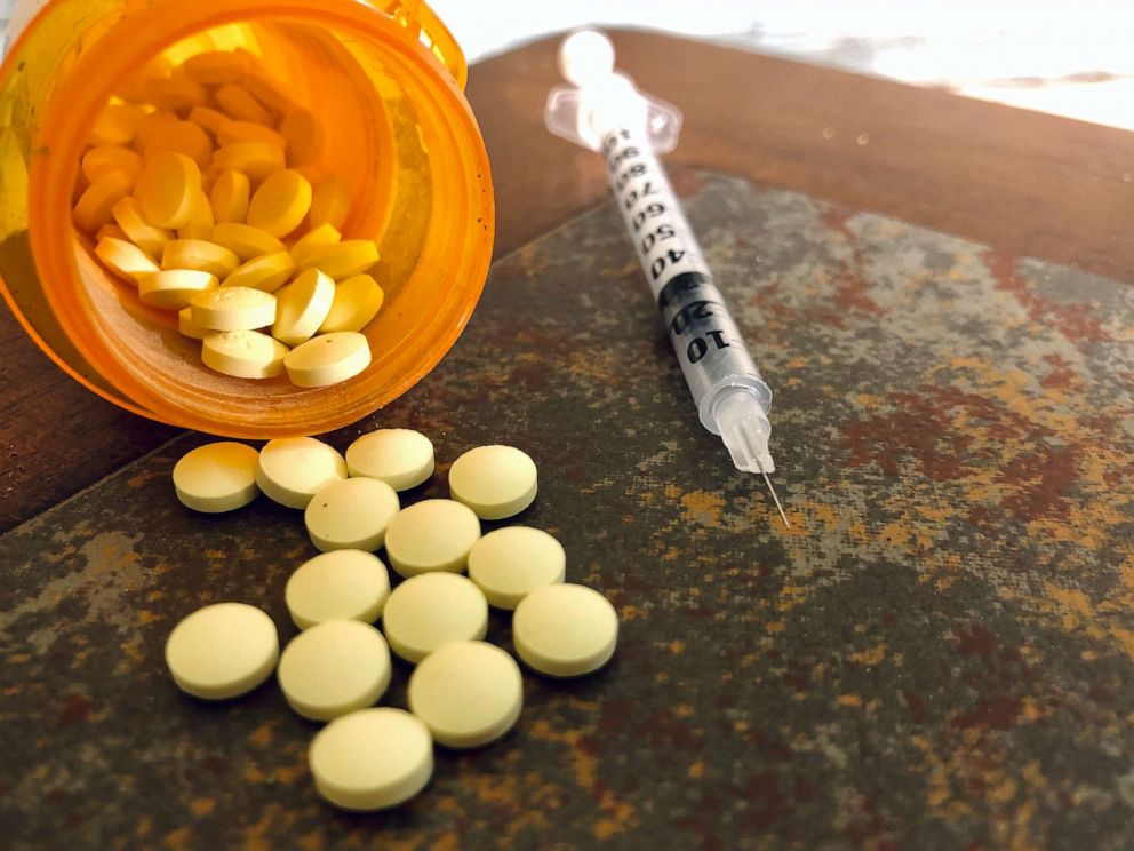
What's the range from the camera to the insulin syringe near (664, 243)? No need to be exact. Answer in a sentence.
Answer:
From where the picture was taken, the insulin syringe near (664, 243) is about 173 millimetres away.
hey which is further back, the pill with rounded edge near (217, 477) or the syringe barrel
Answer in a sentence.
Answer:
In terms of distance to the camera, between the pill with rounded edge near (217, 477) and the syringe barrel the larger belongs to the syringe barrel.
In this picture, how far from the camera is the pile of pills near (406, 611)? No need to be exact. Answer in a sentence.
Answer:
From where the picture was taken, the pile of pills near (406, 611) is about 132 millimetres away.
